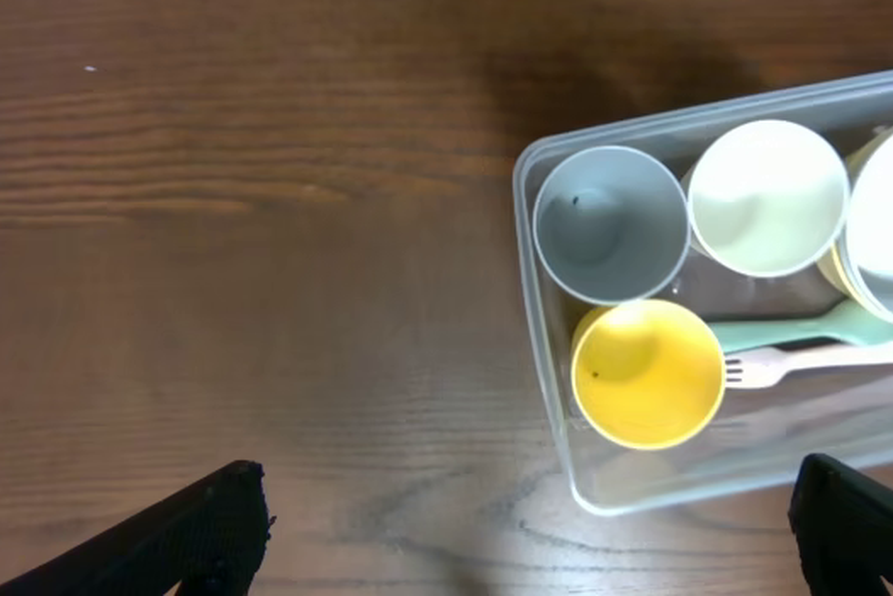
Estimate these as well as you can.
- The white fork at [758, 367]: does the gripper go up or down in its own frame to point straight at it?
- Down.
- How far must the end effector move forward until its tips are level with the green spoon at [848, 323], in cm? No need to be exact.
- About 24 centimeters.
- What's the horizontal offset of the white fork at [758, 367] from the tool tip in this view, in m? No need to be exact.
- Right 0.16 meters.
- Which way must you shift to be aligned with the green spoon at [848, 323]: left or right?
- Right.
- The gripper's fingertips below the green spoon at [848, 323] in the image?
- Yes.
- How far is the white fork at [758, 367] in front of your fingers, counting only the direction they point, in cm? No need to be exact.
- About 23 centimeters.
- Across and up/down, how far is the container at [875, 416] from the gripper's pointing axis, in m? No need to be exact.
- Right 0.25 meters, down 0.17 meters.
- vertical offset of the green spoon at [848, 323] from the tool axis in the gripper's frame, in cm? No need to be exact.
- Down 10 centimeters.
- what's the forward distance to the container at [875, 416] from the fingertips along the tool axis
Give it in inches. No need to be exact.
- About 9 inches.
